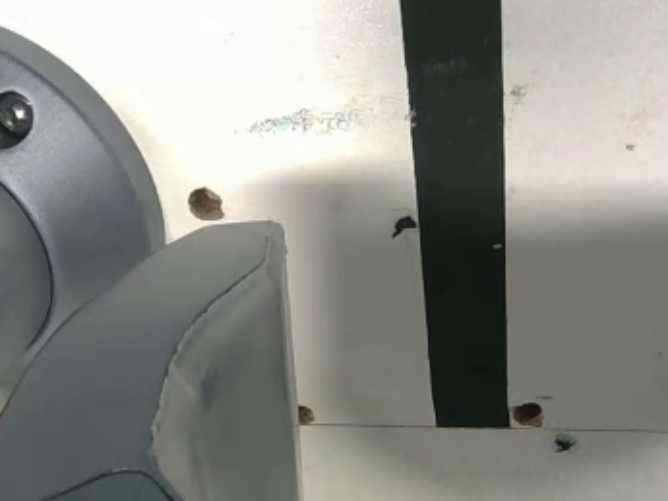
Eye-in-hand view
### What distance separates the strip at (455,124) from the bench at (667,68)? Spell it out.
Four centimetres

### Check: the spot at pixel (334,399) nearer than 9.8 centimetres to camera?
No

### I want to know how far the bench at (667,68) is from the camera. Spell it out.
Sixteen centimetres

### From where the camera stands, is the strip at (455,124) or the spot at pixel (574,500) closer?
The strip at (455,124)

